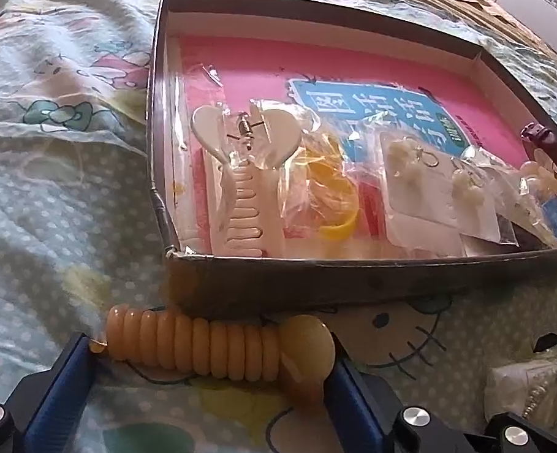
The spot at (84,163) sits fifteen centimetres from the camera.
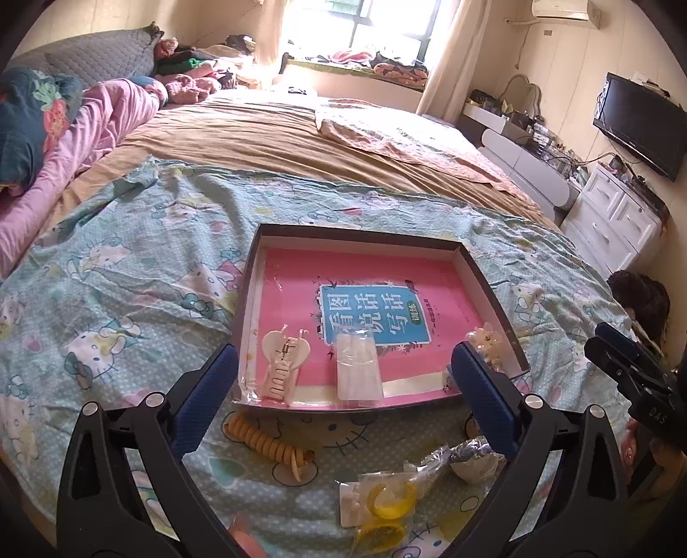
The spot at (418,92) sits two hundred twenty centimetres from the camera.
